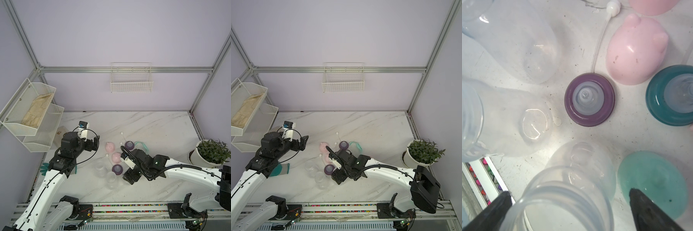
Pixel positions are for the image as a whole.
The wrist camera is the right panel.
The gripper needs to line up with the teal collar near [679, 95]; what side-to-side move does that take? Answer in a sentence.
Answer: Seen from the wrist camera, the teal collar near [679, 95] is offset from the fingertips by 0.118 m right.
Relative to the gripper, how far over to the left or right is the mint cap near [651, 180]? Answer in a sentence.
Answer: The lateral shift required before the jaws line up with the mint cap near [651, 180] is 0.079 m right.
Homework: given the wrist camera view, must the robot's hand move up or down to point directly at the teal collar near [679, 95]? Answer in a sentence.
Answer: In this camera frame, the fingers aim at the teal collar near [679, 95] once they move up.
